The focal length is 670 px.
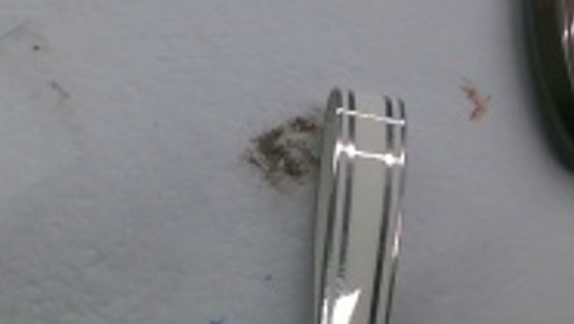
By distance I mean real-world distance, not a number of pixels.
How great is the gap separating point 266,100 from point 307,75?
1.4 cm

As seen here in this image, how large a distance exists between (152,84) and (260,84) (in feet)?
0.10

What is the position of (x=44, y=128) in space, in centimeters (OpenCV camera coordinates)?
(-6.3, -0.9, 16.9)

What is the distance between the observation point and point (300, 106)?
0.601ft

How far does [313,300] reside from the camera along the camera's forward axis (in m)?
0.16

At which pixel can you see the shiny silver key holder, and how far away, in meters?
(359, 276), 0.148 meters

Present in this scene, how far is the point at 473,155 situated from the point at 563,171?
0.079 ft

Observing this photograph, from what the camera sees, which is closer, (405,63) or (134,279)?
(134,279)

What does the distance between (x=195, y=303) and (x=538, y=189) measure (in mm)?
94

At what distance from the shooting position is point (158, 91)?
0.18m

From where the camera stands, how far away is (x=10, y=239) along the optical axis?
0.512 feet

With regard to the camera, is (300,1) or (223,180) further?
(300,1)

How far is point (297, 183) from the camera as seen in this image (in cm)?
17.4

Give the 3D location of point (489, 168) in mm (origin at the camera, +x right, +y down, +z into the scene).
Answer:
(53, 1, 184)

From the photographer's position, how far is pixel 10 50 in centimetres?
17.7

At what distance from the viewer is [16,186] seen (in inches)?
6.36

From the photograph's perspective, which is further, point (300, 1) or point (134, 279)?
point (300, 1)

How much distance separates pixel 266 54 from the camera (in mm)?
189
